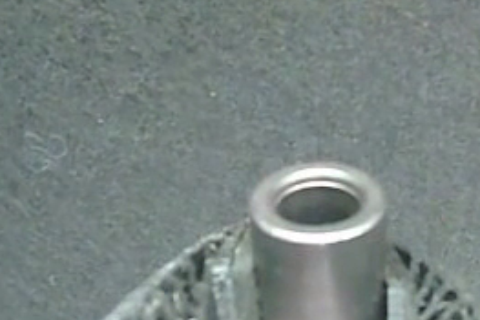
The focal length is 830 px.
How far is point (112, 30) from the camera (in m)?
0.213
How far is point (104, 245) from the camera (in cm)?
21.6
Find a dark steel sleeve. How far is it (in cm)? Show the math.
Location: (320, 315)
Opposite edges: (258, 304), (385, 293)
Size in pixels = √((385 − 258)² + (304 − 293)²) = 127 px
True size ≈ 1.9 cm
Distance = focal length × true size / size in pixels = 830 × 1.9 / 127 = 12.4 cm
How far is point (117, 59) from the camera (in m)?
0.213
